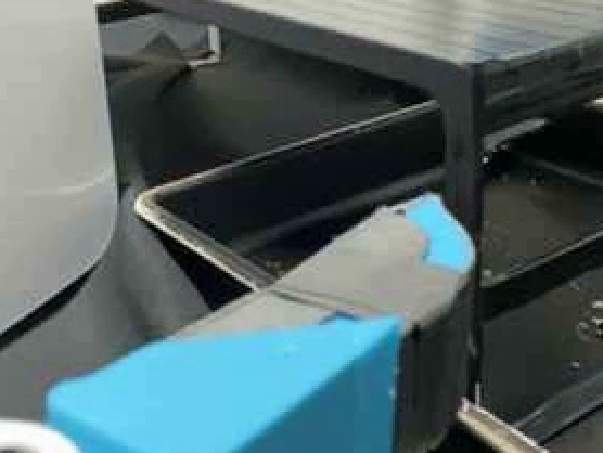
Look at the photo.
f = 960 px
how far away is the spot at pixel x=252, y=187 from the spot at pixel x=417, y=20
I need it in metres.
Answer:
Estimated: 0.188 metres.
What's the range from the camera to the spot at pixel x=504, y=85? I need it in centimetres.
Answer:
29.7 centimetres or so.
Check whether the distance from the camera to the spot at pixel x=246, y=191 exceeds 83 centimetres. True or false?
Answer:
false
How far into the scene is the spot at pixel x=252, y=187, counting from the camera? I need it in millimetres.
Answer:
Its depth is about 513 millimetres.
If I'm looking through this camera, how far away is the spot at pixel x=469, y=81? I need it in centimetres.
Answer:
It's about 29.0 centimetres away.
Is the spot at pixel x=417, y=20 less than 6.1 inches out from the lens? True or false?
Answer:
false
